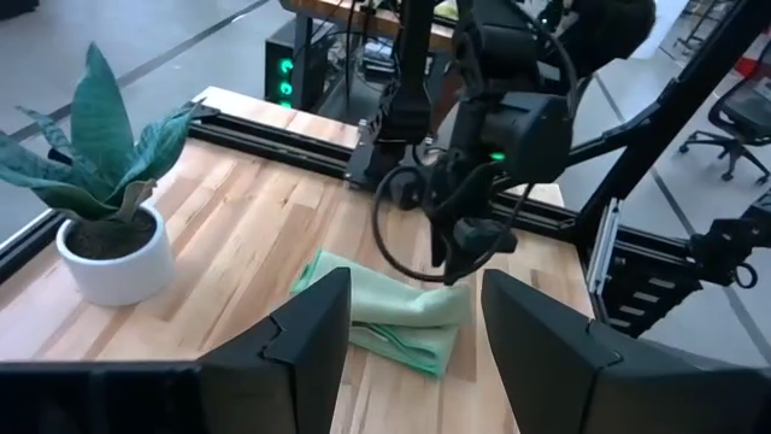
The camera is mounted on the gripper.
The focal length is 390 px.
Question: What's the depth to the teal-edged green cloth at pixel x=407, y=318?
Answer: about 494 millimeters

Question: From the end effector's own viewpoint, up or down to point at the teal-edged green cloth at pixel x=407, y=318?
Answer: down

